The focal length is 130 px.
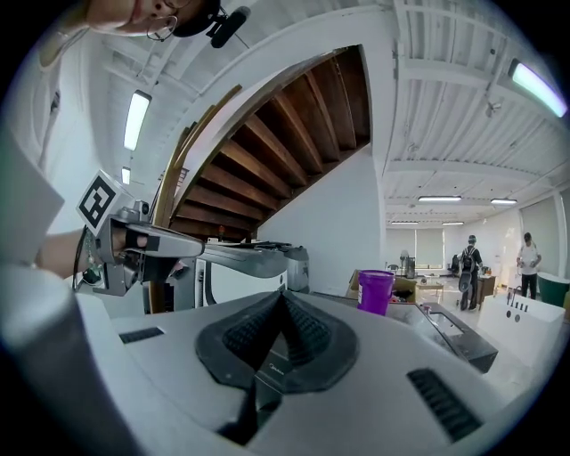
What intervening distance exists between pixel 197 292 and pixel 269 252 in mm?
449

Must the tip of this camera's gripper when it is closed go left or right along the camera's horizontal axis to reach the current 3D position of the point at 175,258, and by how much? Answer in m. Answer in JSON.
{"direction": "left", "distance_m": 0.154}

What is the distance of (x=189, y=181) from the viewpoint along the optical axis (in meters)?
1.004

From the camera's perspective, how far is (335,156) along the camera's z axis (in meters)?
1.587

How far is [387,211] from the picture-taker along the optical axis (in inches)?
155.02

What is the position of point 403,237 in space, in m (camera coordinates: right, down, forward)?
(4.850, 0.490, 4.496)

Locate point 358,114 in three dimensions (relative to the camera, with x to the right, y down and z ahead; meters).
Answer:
(0.832, -1.268, 1.158)

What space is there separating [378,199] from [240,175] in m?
1.665

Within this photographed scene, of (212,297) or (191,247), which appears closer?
(191,247)

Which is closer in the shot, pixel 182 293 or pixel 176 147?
pixel 182 293

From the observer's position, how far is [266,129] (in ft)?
3.356

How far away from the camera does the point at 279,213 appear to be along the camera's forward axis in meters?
2.029

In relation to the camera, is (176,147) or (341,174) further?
(341,174)

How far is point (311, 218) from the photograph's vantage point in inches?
71.12

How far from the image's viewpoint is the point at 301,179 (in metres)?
1.681

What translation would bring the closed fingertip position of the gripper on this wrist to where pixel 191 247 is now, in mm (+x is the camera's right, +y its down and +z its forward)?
(-127, -22, 62)

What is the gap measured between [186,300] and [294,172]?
153.7 cm

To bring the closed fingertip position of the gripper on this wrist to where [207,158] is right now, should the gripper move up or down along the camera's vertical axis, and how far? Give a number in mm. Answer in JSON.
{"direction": "up", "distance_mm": 579}

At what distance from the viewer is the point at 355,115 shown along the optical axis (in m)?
1.179

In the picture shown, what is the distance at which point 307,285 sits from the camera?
146.2 centimetres

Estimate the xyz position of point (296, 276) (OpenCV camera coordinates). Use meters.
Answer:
(0.105, 0.502, 1.269)

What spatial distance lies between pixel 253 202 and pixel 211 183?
0.655 m

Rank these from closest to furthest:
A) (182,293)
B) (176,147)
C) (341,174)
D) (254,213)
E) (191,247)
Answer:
(191,247) → (182,293) → (176,147) → (341,174) → (254,213)

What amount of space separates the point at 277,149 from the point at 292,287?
134.2cm

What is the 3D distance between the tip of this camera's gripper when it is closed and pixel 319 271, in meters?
1.744

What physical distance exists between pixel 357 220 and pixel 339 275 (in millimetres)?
734

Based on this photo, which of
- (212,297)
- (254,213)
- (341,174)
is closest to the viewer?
(212,297)
